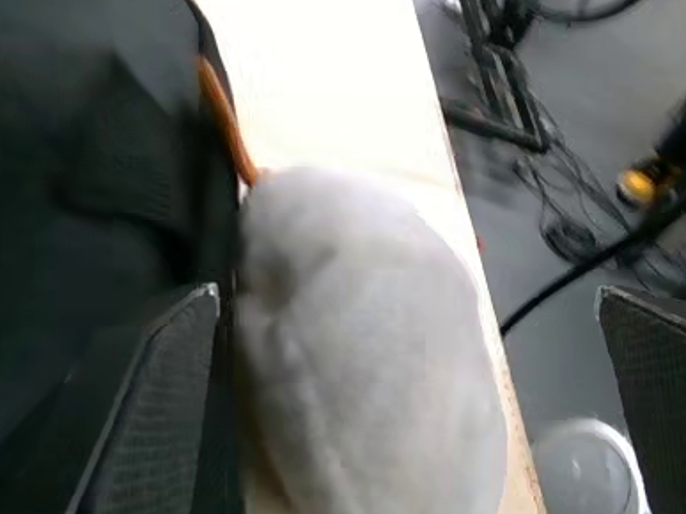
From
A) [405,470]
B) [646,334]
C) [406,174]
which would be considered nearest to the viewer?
[646,334]

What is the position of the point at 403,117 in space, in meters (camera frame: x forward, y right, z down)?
(0.310, 0.027, -0.062)

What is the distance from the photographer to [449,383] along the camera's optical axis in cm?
14.7

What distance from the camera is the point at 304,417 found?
0.14 metres

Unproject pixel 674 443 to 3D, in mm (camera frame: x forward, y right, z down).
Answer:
(79, 37, 21)

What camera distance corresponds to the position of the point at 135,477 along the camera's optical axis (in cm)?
6.6

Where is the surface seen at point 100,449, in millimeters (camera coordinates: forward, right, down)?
(61, -21, 17)

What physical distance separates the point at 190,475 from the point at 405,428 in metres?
0.06

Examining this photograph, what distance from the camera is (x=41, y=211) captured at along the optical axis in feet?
0.44

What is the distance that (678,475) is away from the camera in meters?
0.08

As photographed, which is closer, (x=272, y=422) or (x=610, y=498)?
(x=272, y=422)

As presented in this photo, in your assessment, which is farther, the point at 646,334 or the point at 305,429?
the point at 305,429

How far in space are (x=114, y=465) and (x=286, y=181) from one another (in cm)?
12.1

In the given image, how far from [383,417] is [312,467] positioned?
1.7 centimetres

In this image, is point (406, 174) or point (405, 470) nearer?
point (405, 470)

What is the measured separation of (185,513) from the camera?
84 mm

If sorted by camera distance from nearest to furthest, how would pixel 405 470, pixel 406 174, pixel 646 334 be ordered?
pixel 646 334
pixel 405 470
pixel 406 174

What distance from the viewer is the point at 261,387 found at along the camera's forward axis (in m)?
0.15

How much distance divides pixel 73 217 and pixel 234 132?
0.07m

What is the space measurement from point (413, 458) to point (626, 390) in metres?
0.06

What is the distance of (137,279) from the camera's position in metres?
0.14

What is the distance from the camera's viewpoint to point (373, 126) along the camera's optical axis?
29.8 cm

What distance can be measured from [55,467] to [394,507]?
0.290ft
